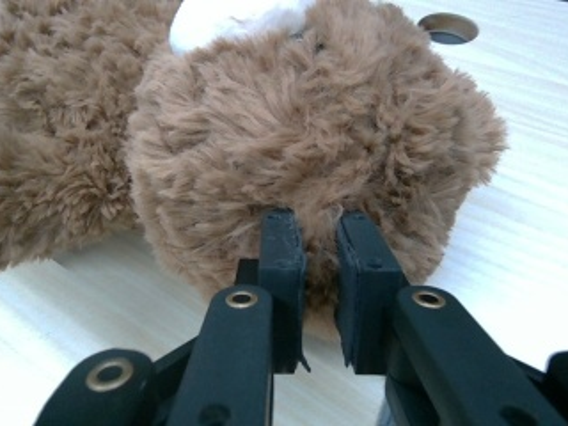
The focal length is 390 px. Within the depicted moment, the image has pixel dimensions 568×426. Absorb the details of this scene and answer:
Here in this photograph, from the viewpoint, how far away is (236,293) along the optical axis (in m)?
0.073

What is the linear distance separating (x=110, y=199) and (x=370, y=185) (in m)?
0.122

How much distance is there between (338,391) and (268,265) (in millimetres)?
119

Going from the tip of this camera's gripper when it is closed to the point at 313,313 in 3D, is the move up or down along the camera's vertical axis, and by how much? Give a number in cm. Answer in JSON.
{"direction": "down", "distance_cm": 2.2}

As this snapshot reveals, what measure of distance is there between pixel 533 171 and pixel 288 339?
0.734 feet

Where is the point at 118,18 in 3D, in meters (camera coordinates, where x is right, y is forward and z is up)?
(-0.083, 0.190, 0.097)

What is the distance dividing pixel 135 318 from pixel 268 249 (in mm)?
140

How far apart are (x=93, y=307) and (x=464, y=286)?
0.191m

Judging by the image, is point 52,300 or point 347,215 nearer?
point 347,215

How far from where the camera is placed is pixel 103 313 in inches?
7.76

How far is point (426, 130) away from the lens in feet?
0.364

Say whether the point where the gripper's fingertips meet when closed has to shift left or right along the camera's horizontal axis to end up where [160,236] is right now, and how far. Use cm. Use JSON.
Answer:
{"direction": "left", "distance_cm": 4.9}

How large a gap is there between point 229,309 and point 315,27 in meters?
0.089

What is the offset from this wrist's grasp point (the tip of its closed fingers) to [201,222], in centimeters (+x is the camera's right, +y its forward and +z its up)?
(-3.3, 0.4, 0.3)

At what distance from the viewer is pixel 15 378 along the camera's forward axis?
18.0cm

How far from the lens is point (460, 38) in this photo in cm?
33.3

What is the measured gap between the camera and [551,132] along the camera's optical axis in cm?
25.4

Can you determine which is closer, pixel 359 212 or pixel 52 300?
pixel 359 212

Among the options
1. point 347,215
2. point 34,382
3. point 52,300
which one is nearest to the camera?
point 347,215

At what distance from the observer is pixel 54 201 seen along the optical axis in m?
0.161

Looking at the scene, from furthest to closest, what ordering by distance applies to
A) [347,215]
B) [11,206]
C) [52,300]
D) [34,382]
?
[52,300], [34,382], [11,206], [347,215]

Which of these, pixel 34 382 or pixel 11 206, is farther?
pixel 34 382

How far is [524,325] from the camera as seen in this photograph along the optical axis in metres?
0.184

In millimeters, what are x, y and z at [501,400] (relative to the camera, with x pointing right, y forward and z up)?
(28, 49, -24)

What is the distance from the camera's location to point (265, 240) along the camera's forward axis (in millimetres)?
88

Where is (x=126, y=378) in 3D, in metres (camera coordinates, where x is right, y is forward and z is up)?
(-0.023, 0.056, -0.024)

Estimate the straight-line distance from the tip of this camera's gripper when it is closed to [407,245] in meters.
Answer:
0.035
